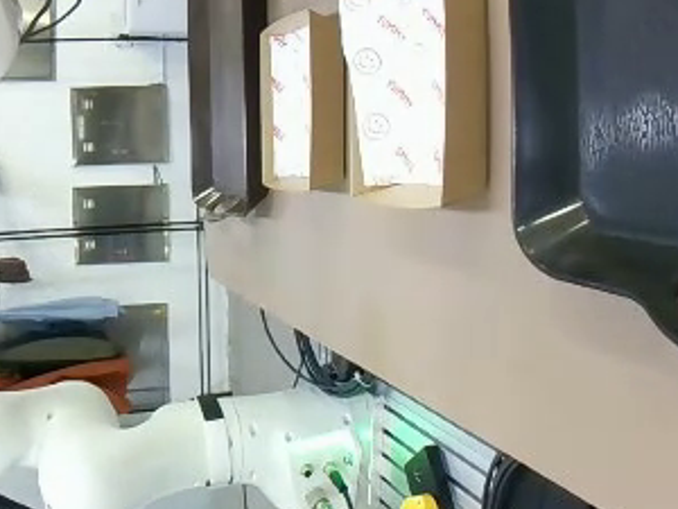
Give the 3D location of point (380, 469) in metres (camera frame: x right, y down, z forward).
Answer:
(0.050, 0.246, 0.921)

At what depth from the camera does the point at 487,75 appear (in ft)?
1.442

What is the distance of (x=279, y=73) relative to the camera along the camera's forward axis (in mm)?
710

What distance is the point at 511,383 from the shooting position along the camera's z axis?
0.425 m

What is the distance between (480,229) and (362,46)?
0.519 ft

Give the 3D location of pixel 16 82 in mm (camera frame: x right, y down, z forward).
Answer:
(-1649, -924, 3985)

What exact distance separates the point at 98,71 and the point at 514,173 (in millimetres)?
4068

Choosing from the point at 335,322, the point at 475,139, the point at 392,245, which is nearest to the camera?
the point at 475,139

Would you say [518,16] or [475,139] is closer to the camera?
[518,16]

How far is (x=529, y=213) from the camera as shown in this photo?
36.7 centimetres

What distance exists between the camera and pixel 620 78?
332 mm

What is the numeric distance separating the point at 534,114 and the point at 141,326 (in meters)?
4.035

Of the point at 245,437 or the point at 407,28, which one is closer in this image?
the point at 407,28

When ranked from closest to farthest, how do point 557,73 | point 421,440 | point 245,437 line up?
point 557,73 → point 421,440 → point 245,437

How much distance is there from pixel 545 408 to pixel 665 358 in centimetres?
9.2

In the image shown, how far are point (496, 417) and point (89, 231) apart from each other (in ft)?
12.877

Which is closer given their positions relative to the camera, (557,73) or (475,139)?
(557,73)

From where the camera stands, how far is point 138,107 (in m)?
4.175

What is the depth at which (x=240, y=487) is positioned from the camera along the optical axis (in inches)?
174.32

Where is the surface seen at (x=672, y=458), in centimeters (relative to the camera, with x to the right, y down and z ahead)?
(13.8, 8.0, 31.1)

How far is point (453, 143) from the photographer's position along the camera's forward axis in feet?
1.452

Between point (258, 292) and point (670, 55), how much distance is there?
2.086ft

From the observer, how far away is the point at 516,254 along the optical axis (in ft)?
1.386
